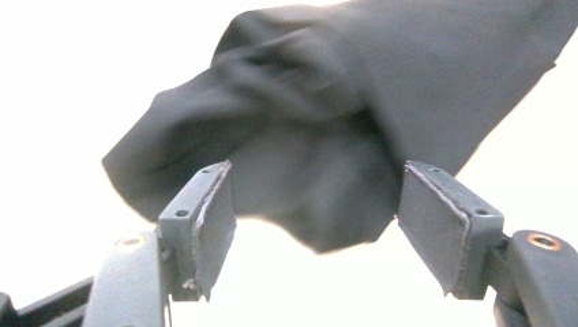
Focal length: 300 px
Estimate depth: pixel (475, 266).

6.5 centimeters

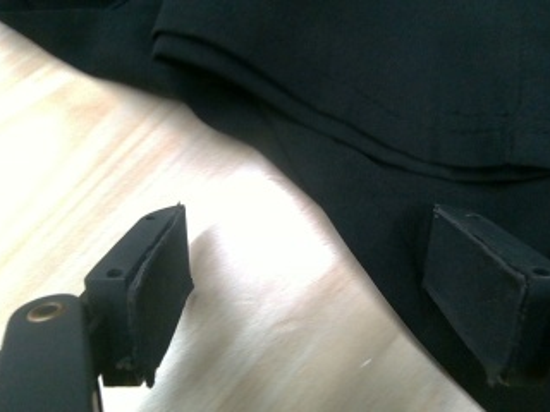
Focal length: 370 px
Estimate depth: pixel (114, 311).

6.4 centimeters

